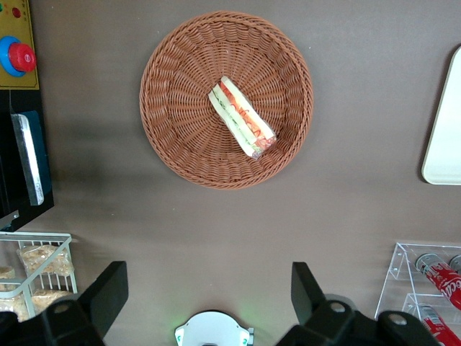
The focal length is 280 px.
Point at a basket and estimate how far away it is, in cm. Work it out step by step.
Position in the image: (238, 46)
Edge pixels: (140, 100), (312, 100)
Size in the image = 312 - 140 = 172 px
Actual size ≈ 29.2 cm
Depth = focal length * actual size / size in the image = 280 * 29.2 / 172 = 47.5 cm
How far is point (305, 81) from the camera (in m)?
0.46
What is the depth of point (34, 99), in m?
0.49
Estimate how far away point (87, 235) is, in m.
0.62
